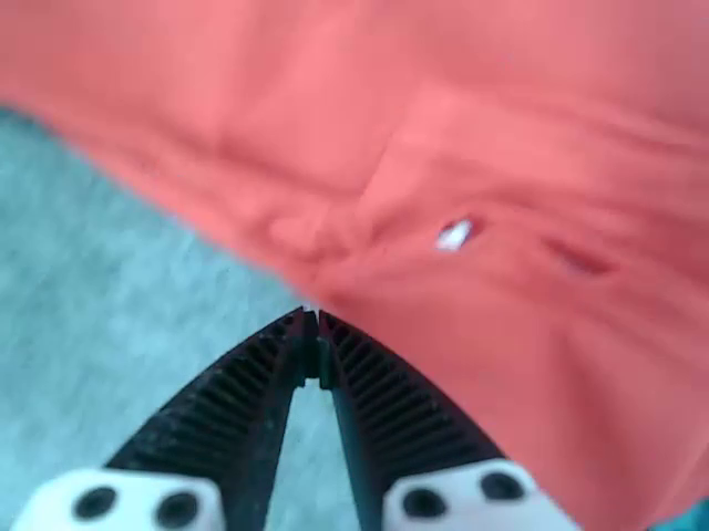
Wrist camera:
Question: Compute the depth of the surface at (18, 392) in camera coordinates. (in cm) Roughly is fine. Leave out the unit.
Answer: 19

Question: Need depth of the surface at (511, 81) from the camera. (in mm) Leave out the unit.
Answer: 135

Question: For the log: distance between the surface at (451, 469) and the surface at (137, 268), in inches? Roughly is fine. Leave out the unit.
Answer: 5

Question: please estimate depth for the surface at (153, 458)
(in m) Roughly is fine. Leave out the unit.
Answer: 0.08

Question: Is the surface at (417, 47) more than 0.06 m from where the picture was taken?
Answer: yes

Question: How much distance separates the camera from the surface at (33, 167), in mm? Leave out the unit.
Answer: 144

